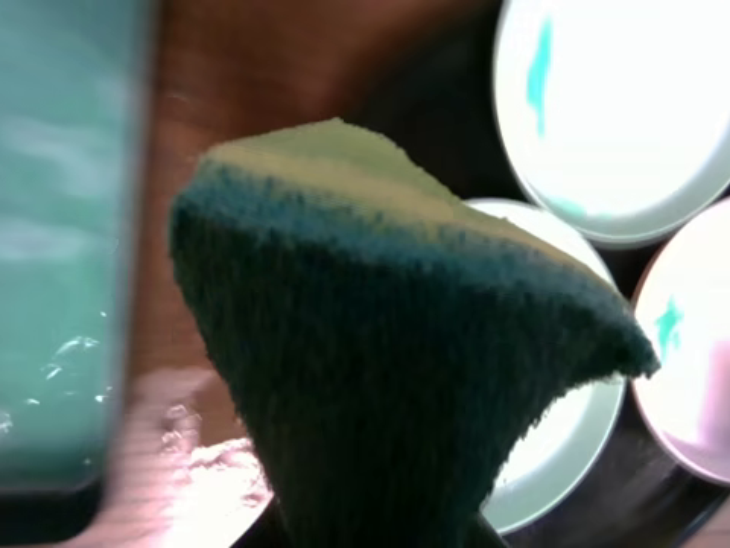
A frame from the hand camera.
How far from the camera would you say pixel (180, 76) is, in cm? 23.2 centimetres
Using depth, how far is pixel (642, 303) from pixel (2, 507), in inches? 13.6 inches
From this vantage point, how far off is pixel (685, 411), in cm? 31.9 centimetres
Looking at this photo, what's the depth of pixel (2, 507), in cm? 22.2 centimetres
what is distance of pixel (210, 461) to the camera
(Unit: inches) 9.8 inches
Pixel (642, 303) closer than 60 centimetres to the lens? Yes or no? yes
